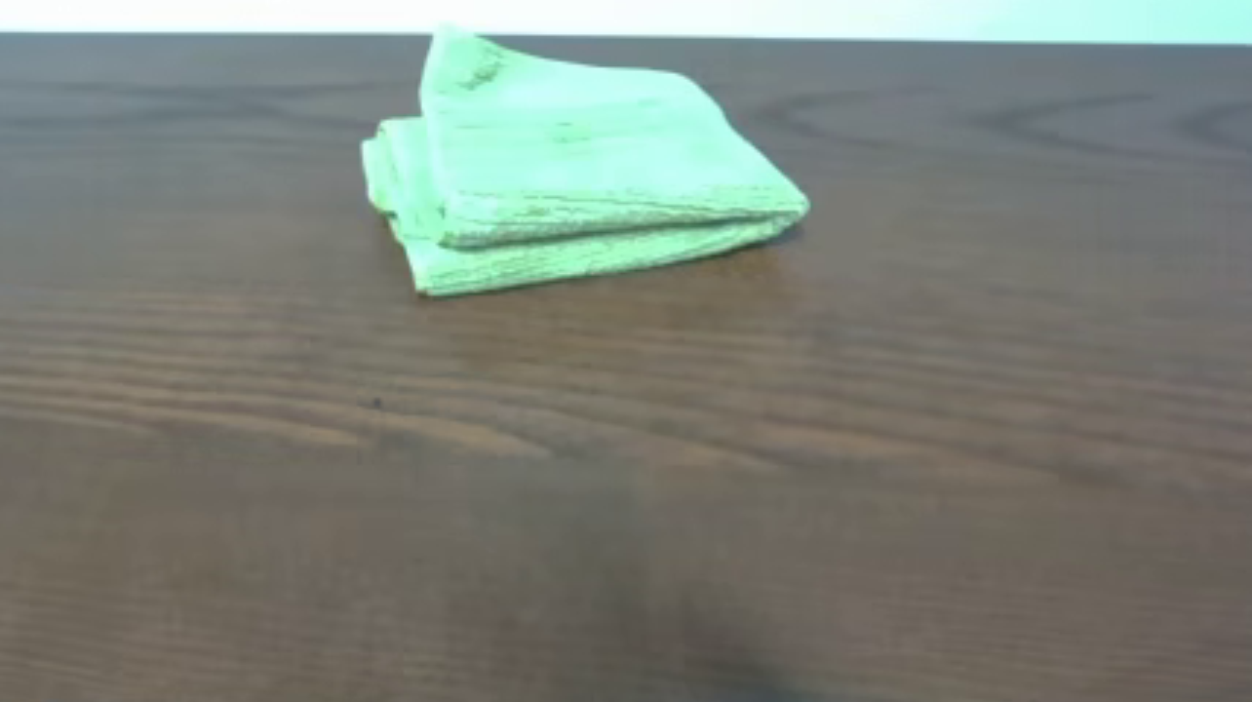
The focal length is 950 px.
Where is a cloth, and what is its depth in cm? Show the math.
Location: (566, 168)
Endpoints: (368, 174), (727, 122)
Span in pixels = √((727 − 368)² + (174 − 122)²) = 363 px
True span ≈ 15.4 cm
Depth = focal length × true span / span in pixels = 950 × 15.4 / 363 = 40.3 cm
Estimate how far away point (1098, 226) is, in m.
0.398
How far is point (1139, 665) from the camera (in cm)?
24.9
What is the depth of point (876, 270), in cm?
38.1
